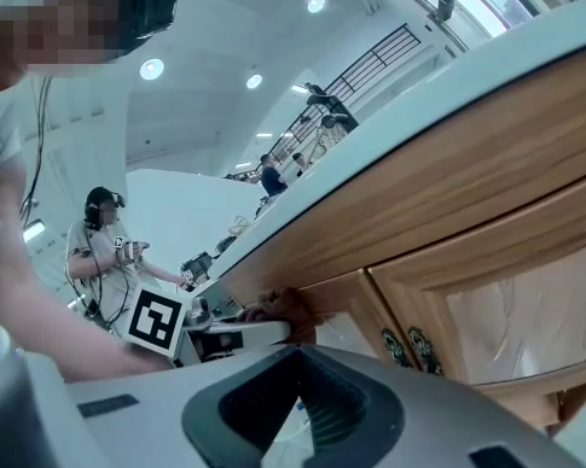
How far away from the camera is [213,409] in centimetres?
3.7

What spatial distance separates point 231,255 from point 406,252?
0.243 metres

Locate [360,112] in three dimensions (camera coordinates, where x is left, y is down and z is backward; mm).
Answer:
(-1945, -3659, -4825)

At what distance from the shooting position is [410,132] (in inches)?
3.78

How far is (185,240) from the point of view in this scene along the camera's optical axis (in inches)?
130.93

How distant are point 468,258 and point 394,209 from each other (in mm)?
68

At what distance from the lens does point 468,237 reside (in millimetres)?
96

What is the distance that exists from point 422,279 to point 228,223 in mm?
4418

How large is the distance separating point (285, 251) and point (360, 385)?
162mm

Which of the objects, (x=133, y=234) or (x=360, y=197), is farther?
(x=133, y=234)

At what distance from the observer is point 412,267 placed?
0.129 meters

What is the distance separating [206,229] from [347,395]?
4.147 meters

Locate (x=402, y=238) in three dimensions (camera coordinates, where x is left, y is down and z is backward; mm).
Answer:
(-84, 2, -126)

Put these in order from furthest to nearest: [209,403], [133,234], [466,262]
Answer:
[133,234], [466,262], [209,403]

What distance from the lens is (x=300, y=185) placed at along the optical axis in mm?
158

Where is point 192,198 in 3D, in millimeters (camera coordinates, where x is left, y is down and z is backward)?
(2277, -850, -3924)

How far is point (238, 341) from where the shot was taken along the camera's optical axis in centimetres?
18.2

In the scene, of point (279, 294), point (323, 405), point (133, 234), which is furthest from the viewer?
point (133, 234)

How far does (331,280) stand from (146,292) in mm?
199

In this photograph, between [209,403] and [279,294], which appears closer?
[209,403]

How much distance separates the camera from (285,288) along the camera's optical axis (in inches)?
9.10

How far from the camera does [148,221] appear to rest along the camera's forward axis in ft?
9.755

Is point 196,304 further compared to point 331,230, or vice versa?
point 196,304
